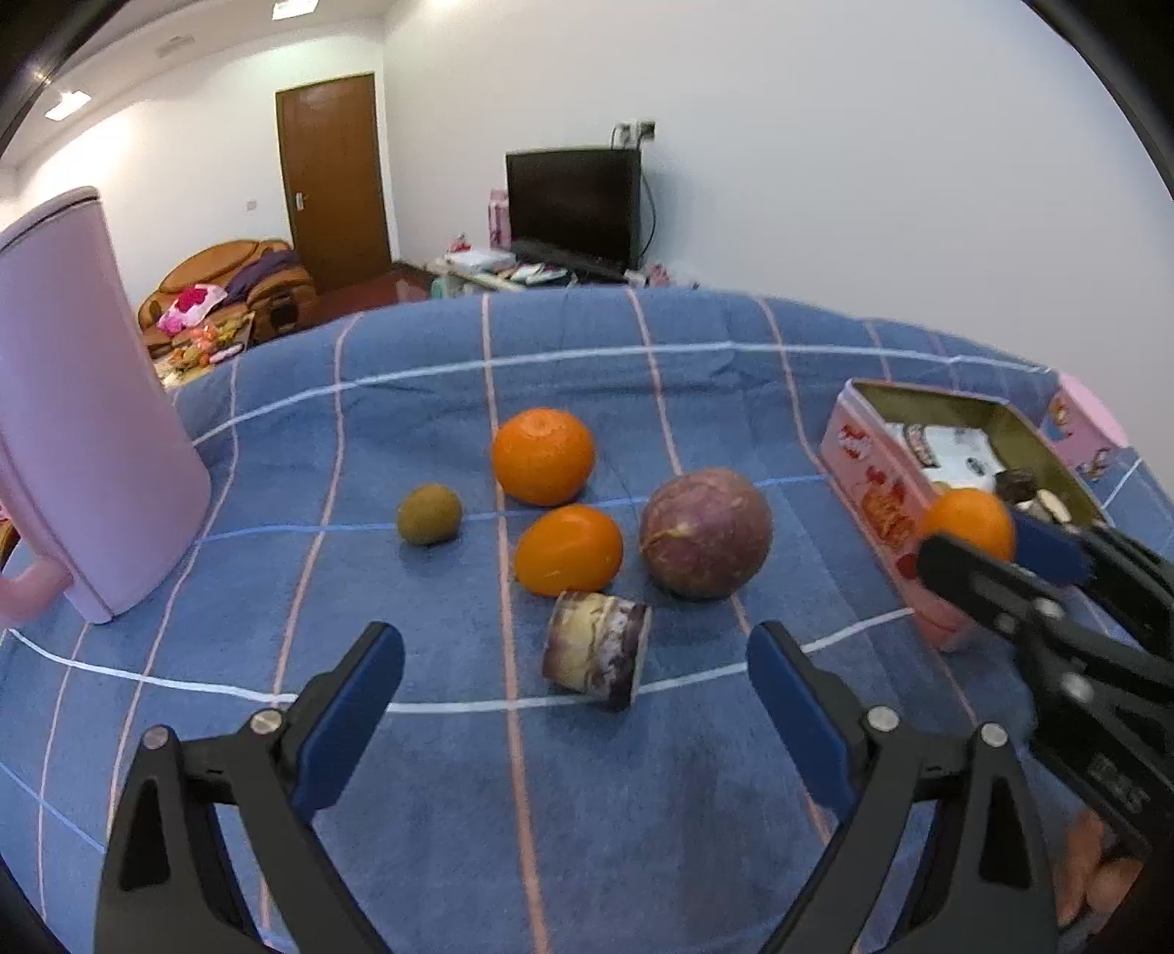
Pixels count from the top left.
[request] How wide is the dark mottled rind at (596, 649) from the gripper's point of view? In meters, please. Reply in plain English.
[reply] To grasp the dark mottled rind at (596, 649), the gripper must open about 0.028 m.
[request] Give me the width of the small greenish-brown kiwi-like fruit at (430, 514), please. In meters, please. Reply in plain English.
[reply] From the image, the width of the small greenish-brown kiwi-like fruit at (430, 514) is estimated at 0.029 m.
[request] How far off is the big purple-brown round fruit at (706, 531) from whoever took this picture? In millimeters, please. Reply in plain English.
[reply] From the lens, the big purple-brown round fruit at (706, 531) is about 143 mm away.
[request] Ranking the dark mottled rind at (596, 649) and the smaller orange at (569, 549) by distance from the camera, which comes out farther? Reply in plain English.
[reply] Of the dark mottled rind at (596, 649) and the smaller orange at (569, 549), the more remote from the camera is the smaller orange.
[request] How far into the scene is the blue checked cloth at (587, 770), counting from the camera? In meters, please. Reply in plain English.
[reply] The camera is separated from the blue checked cloth at (587, 770) by 0.122 m.
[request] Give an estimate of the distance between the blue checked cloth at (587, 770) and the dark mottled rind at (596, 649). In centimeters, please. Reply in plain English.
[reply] Going straight from the blue checked cloth at (587, 770) to the dark mottled rind at (596, 649) covers 4.1 cm.
